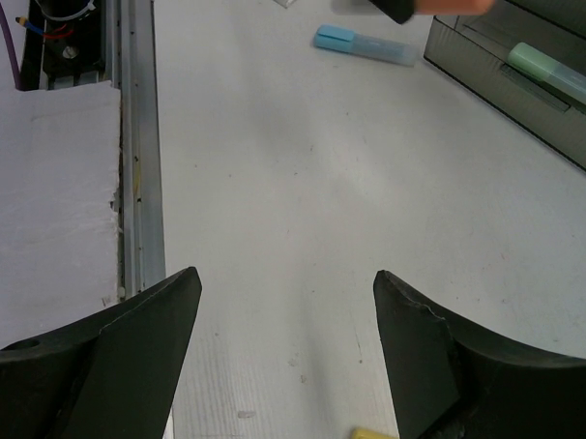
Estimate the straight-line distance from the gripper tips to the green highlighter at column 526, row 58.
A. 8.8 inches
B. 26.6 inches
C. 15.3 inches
C.
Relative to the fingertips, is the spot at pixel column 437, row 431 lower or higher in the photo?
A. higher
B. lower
B.
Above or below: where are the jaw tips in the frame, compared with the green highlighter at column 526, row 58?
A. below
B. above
A.
